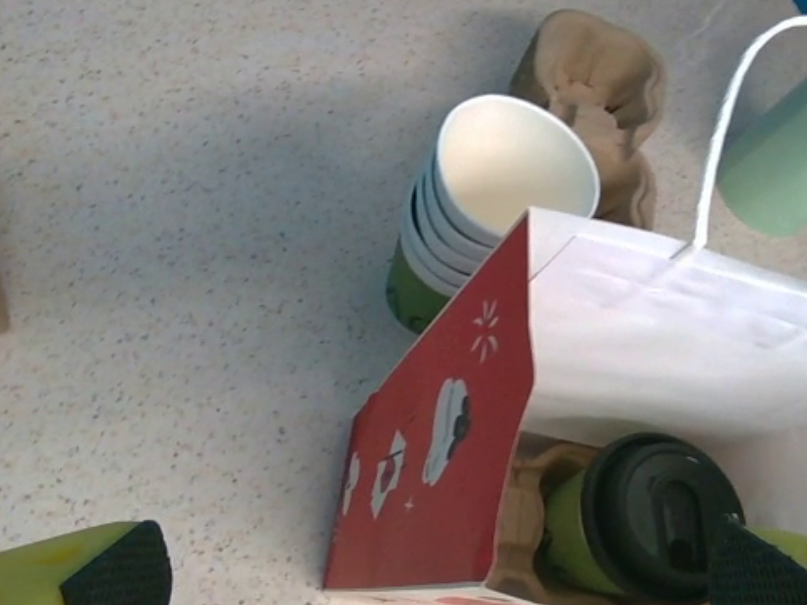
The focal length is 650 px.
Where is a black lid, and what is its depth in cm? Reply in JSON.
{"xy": [639, 520], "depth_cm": 31.6}
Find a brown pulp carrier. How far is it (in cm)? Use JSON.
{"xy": [527, 512], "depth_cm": 38.9}
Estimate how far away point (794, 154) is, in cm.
53.3
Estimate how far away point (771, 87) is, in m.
0.693
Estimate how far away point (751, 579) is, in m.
0.082
